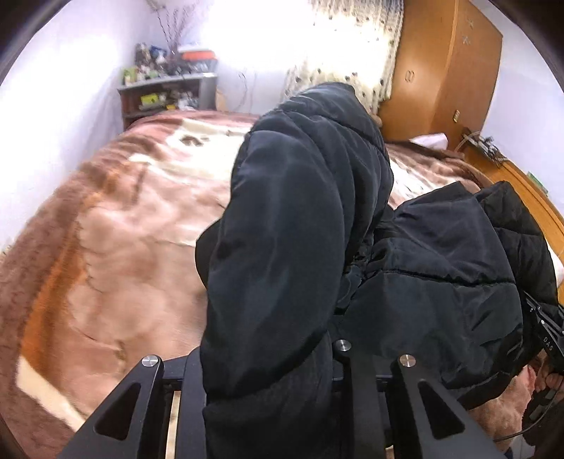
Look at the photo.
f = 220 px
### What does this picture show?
A dark, puffy padded garment is held up in front of the camera over a bed with a brown and cream blanket, with a curtained window, a wooden wardrobe and a cluttered small shelf unit in the background.

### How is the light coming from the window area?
Very bright and overexposed

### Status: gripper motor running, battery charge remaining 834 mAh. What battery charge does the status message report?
834 mAh

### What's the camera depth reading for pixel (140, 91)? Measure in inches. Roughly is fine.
44

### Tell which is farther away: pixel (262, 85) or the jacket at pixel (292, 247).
pixel (262, 85)

